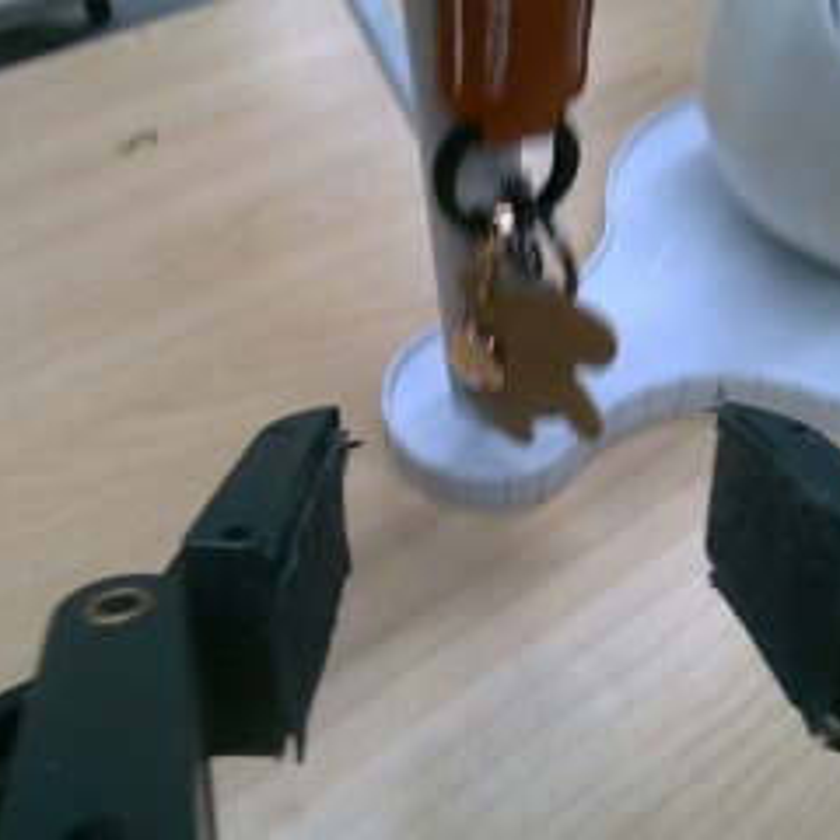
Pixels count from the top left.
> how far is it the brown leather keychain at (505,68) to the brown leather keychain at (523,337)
5.1 cm.
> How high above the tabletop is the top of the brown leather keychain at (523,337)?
8.2 cm.
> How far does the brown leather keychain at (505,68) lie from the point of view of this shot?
12.9 cm.
